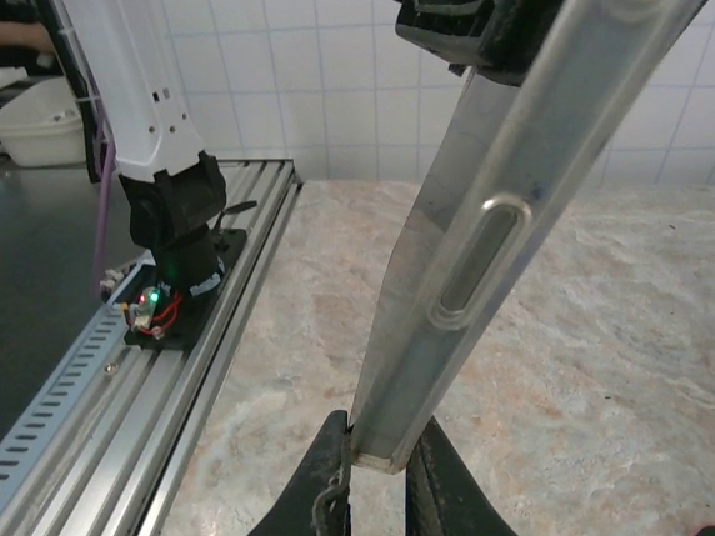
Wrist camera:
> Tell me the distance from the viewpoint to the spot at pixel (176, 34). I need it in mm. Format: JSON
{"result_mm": 688}
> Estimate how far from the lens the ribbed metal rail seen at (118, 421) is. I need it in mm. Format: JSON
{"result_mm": 410}
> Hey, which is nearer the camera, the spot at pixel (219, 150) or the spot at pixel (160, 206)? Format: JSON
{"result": "spot at pixel (160, 206)"}
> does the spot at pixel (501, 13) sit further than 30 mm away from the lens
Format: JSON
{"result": true}
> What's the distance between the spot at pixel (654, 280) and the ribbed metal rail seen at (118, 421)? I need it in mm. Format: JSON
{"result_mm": 540}
